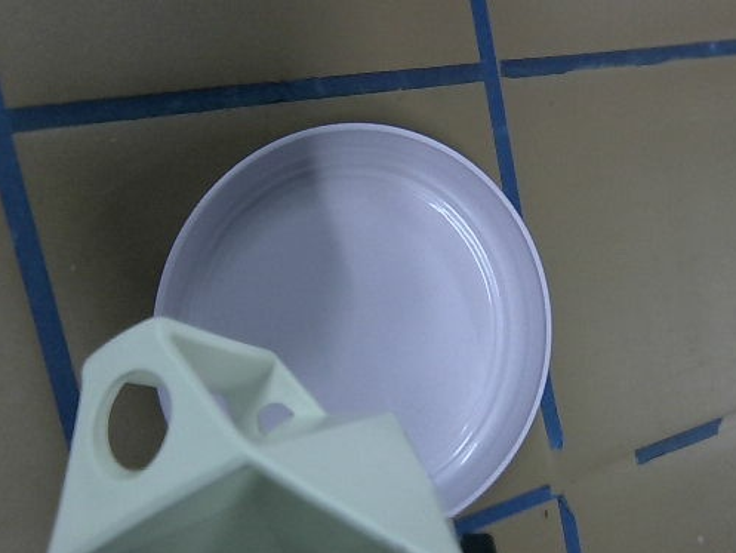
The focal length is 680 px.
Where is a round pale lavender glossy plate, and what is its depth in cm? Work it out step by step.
Position in the image: (357, 252)
Endpoints: (224, 177), (539, 392)
Size in pixels = sqrt((539 - 224)**2 + (392 - 177)**2) = 381 px
Physical size ~ 19.1 cm
Depth = focal length * physical size / size in pixels = 680 * 19.1 / 381 = 34.1 cm
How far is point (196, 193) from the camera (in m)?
0.313
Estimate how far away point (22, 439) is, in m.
0.290
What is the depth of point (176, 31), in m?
0.306
